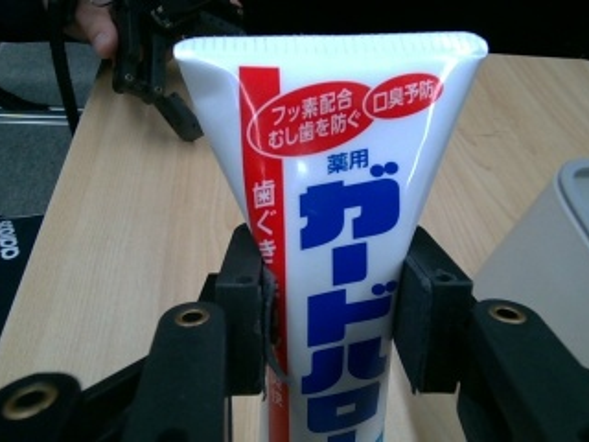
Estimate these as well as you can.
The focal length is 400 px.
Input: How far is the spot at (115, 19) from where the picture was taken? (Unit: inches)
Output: Somewhere near 12.1 in.
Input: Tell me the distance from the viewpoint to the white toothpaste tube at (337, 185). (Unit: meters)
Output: The camera is 0.074 m from the white toothpaste tube at (337, 185).
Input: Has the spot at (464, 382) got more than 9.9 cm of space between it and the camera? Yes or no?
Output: no
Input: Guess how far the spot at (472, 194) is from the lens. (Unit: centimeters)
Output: 33.3 cm, roughly.
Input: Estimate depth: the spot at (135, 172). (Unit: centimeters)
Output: 30.7 cm.
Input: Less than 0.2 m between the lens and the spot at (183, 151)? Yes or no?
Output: no
